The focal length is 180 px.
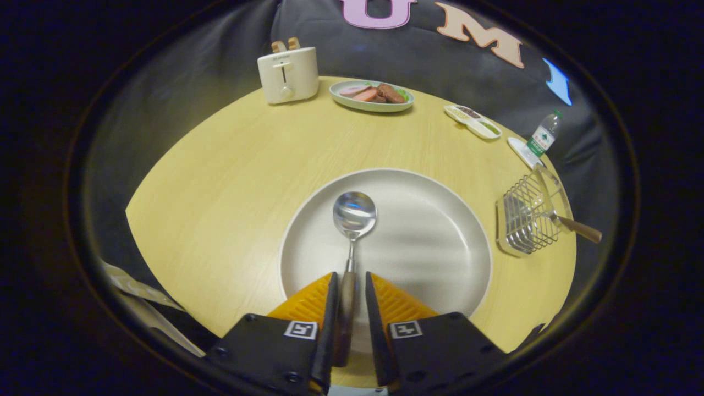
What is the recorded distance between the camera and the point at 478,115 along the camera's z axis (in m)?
0.376

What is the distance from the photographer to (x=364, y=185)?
0.207 meters

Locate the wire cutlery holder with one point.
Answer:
[525,220]

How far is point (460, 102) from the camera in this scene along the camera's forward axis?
1.510 ft

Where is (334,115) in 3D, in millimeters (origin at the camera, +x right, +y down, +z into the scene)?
(-43, -207, 321)

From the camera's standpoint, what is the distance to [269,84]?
0.286 meters

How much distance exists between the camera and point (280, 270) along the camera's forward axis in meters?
0.134

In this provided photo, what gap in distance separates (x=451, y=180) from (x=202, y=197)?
1.273 feet

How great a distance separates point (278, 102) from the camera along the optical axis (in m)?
0.346

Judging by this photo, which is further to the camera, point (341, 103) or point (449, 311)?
point (341, 103)

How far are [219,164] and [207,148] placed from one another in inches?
4.01

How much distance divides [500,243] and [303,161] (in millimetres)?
307

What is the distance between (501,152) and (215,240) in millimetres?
577

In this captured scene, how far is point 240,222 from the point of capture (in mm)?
191

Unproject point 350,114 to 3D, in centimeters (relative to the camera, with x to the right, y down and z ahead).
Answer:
(-1.1, -21.5, 32.7)

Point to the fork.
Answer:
(577, 228)

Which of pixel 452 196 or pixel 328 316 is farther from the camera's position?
pixel 452 196

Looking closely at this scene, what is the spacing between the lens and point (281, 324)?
0.200 ft

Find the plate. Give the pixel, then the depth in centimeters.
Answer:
[440,220], 19.4 centimeters

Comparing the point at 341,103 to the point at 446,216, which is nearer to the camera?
the point at 446,216
